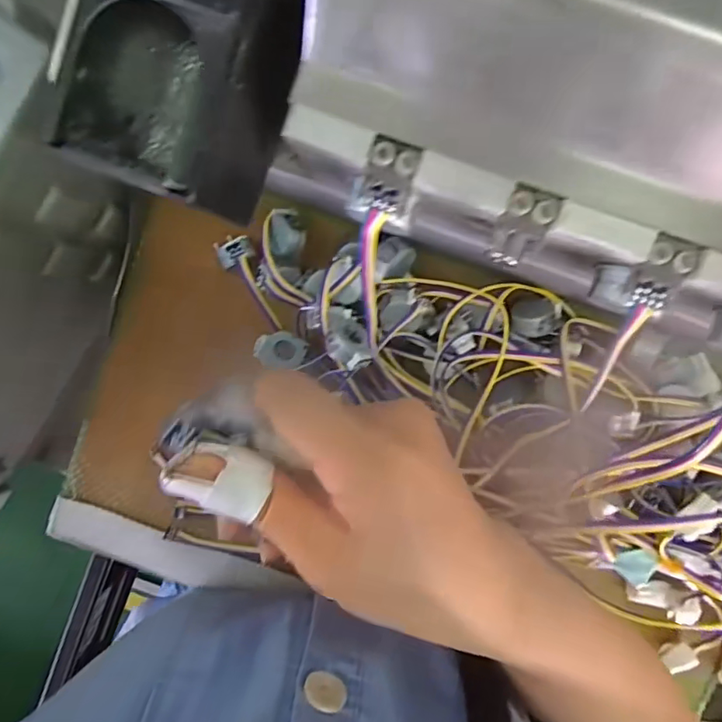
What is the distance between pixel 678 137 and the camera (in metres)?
0.14

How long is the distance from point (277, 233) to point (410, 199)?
0.522ft

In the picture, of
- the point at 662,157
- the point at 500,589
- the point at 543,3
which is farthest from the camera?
the point at 500,589

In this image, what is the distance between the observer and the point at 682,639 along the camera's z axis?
340 millimetres

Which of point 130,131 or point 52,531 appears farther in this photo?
point 52,531

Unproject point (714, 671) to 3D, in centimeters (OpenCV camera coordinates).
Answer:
(23.4, 20.5, 34.7)

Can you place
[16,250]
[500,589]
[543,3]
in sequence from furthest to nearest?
1. [16,250]
2. [500,589]
3. [543,3]

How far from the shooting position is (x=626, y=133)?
0.475 ft

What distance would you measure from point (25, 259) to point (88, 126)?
0.14 meters

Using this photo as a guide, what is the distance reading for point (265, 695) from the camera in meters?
0.22

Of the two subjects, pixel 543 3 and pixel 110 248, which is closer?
pixel 543 3

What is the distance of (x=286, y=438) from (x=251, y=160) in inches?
4.07

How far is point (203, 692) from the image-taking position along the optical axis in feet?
0.75

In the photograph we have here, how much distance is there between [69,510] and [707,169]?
16.14 inches

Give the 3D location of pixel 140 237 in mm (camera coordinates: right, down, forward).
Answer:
(-141, -80, 334)

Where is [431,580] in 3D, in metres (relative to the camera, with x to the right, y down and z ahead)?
(0.022, 0.068, 0.164)

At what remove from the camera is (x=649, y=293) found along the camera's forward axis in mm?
160

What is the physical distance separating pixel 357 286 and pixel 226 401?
0.515ft

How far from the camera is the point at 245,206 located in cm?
20.2

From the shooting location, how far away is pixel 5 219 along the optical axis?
251 mm

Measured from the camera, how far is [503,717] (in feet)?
0.77

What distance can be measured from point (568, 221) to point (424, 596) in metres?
0.12

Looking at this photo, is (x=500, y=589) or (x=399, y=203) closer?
(x=399, y=203)
